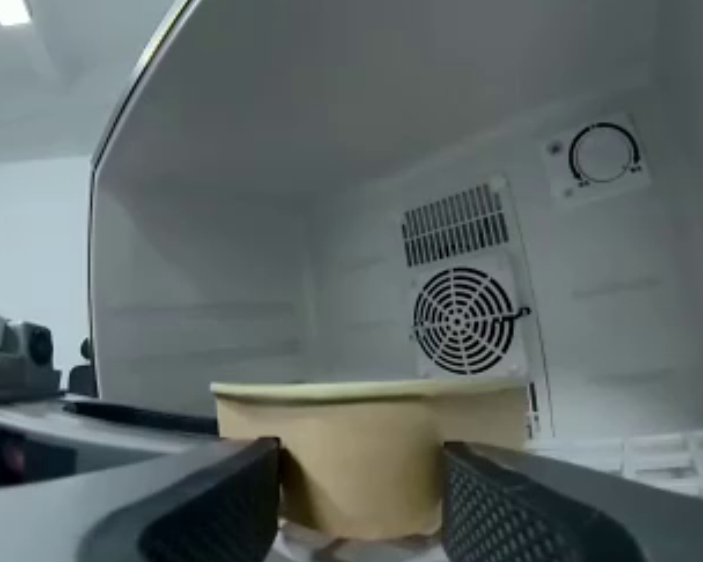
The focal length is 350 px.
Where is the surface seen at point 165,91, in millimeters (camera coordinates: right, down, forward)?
(-103, -104, 167)

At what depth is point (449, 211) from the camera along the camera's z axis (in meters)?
0.269

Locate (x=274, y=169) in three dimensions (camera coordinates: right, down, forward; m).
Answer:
(-0.062, -0.088, 0.269)

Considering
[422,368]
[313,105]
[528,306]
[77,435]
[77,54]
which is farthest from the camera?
[77,54]

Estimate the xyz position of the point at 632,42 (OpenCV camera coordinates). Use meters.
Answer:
(0.150, -0.130, 0.133)

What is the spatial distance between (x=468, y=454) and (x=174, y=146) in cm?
24.5

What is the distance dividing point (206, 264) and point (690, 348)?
1.190 feet

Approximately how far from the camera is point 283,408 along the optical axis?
3.99 inches

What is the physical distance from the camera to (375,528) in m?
0.092

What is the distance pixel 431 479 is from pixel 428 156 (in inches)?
9.65

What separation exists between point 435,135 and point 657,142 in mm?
152

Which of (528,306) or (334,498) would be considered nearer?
(334,498)

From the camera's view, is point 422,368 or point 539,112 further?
point 422,368

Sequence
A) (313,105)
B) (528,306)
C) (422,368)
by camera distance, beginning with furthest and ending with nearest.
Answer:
(422,368) > (528,306) > (313,105)

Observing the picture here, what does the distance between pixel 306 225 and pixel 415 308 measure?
15.9 cm

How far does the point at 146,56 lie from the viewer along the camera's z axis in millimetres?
156

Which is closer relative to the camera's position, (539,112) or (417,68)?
(417,68)

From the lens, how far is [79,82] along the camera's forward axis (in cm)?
222.7

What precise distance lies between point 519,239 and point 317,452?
20.4cm

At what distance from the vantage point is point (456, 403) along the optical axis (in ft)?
0.319

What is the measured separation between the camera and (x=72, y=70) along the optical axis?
2.213 metres

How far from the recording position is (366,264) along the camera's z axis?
32.6cm

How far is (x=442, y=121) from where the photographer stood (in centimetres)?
22.5
